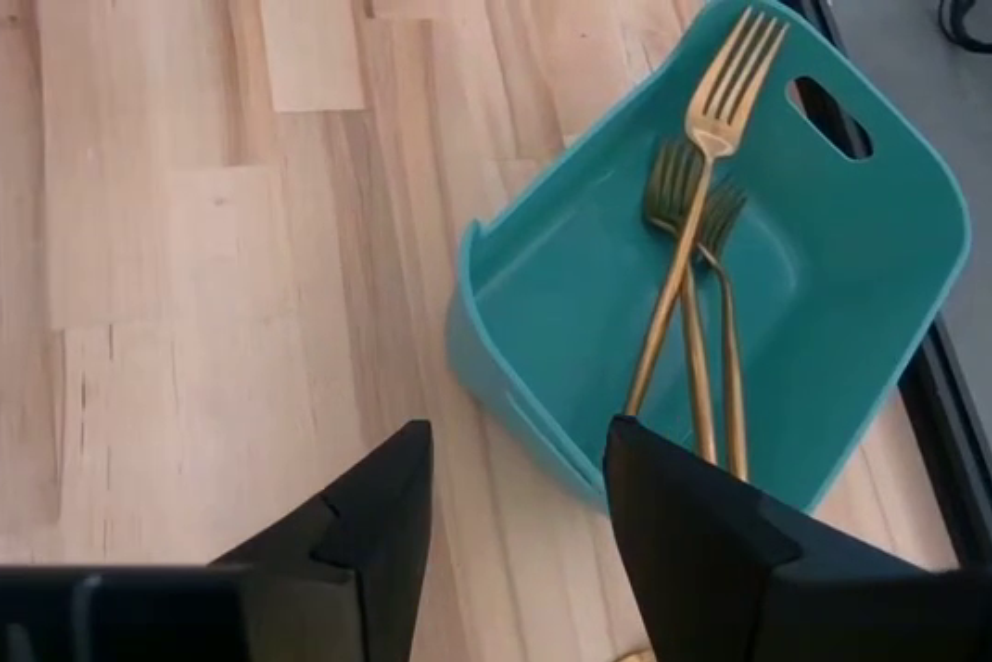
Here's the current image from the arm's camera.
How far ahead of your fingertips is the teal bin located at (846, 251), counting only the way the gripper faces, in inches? 7.2 in.
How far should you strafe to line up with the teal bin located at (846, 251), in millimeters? Right: 168 mm.
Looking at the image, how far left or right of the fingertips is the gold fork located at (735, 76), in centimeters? Right: 10.5 cm.
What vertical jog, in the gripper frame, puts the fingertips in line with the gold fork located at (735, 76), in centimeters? Up: 7.1 cm.
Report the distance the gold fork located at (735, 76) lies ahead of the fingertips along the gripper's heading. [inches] 7.4 in.
